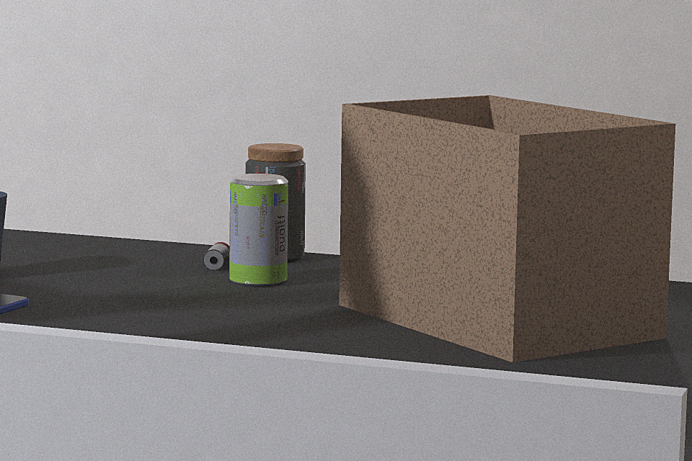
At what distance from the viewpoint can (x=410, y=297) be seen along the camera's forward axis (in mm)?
1989

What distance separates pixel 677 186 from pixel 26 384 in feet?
4.50

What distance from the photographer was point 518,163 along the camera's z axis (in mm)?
1824

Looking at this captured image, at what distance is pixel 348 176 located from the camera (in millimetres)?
2065

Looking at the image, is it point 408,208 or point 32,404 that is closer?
point 32,404

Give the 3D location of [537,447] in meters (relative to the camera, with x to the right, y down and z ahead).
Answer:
(0.118, 0.134, 1.188)

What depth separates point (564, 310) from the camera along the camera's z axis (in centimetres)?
188.5

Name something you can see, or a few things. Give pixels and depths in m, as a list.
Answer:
- can (258, 230): 2.173 m

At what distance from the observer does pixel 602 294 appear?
1910 mm

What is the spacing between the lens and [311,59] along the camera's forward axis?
2634mm

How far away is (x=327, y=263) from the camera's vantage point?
2.34 metres

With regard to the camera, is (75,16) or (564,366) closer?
(564,366)

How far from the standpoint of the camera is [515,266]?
6.042 ft

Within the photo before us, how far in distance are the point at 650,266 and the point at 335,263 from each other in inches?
19.89

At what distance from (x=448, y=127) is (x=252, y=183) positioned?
0.33 m

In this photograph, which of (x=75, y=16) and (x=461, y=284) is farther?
(x=75, y=16)

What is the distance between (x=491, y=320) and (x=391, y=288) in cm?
17.0

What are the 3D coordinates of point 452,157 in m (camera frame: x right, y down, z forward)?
(0.105, -0.072, 1.909)
